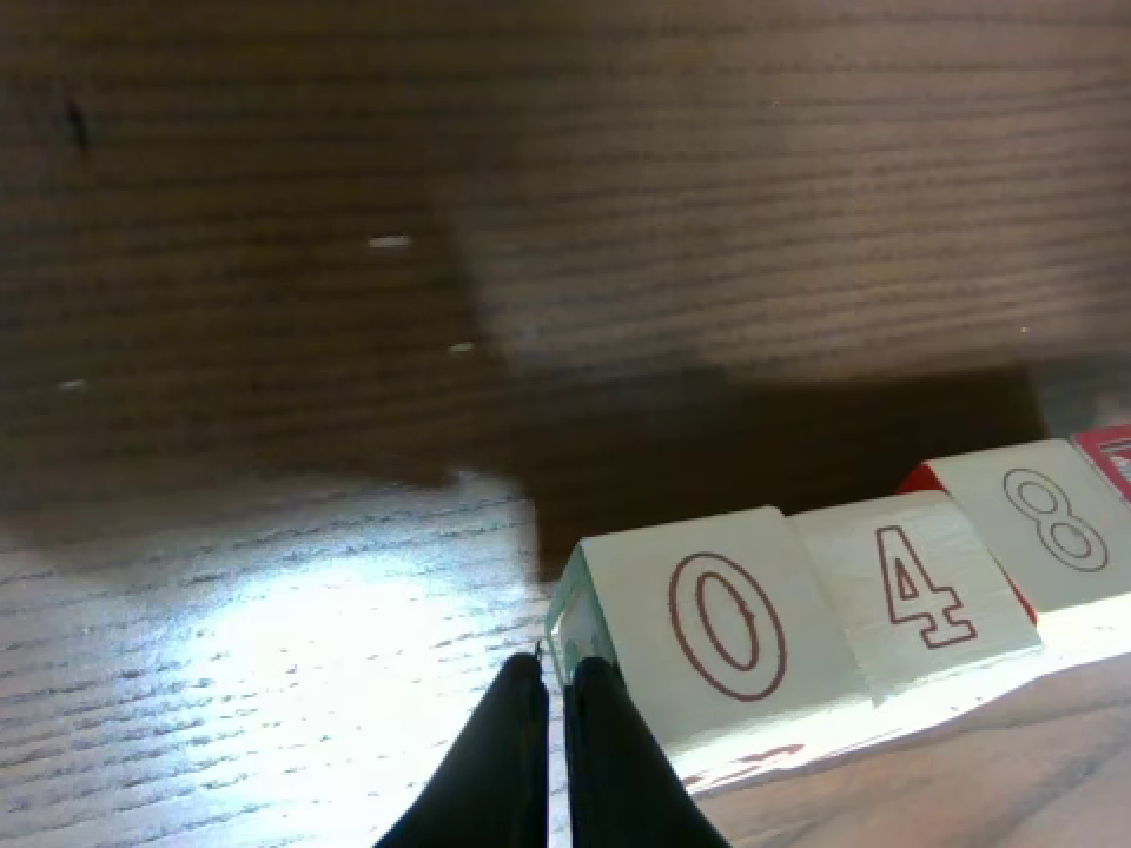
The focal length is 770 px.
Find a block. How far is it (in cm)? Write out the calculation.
Position in the image: (686, 599)
Edge pixels: (671, 526), (737, 770)
Size in pixels = √((737 - 671)² + (770 - 526)²) = 253 px
Actual size ≈ 2.9 cm
Distance from the camera = focal length × actual size / size in pixels = 770 × 2.9 / 253 = 8.8 cm
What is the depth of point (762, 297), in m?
0.13
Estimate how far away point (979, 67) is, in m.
0.13
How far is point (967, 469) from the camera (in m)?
0.12
